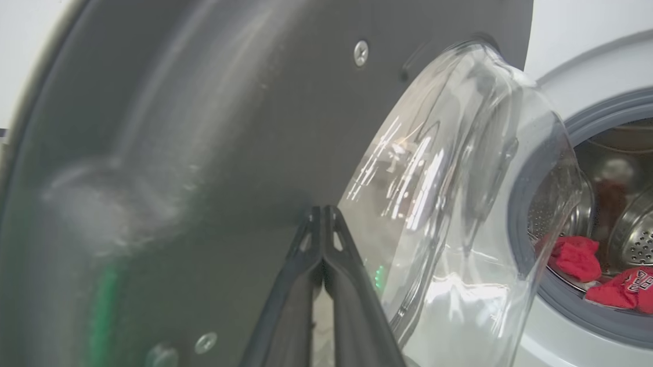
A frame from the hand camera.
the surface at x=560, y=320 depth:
0.427 meters
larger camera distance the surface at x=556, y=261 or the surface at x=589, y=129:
The surface at x=556, y=261
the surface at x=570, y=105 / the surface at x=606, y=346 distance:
0.348 meters
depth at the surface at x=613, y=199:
0.572 meters
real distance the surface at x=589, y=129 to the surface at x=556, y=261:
0.237 meters
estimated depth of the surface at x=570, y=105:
0.347 meters
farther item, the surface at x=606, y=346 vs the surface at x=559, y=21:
The surface at x=606, y=346
